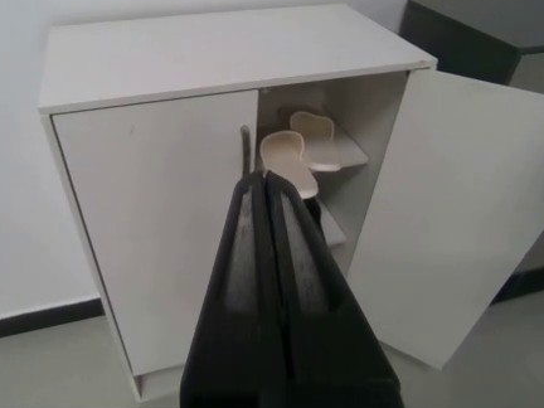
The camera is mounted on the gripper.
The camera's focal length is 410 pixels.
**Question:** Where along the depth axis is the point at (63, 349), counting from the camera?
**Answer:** about 1001 millimeters

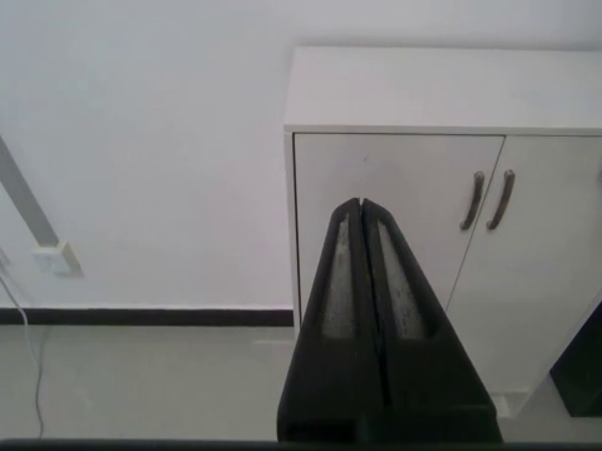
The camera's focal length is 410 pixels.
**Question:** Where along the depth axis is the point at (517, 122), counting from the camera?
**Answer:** about 454 millimeters

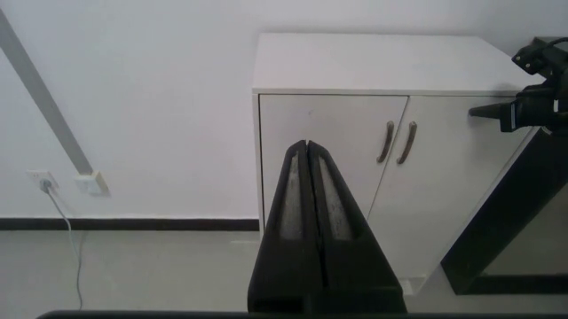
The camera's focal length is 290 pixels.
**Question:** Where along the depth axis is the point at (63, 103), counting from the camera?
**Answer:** about 769 millimeters

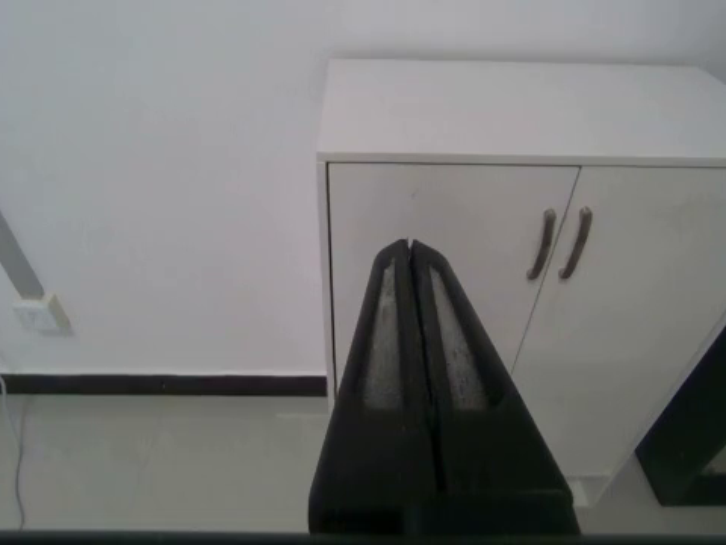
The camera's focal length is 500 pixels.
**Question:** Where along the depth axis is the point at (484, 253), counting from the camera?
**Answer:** about 538 millimeters

